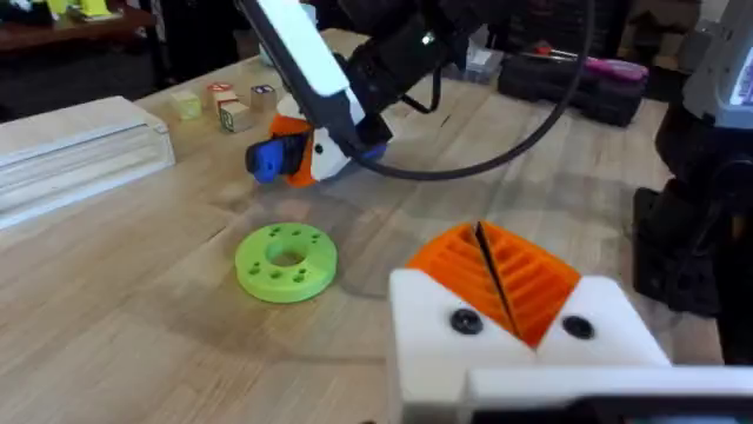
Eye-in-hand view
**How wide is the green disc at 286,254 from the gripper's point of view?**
Around 3 in across.

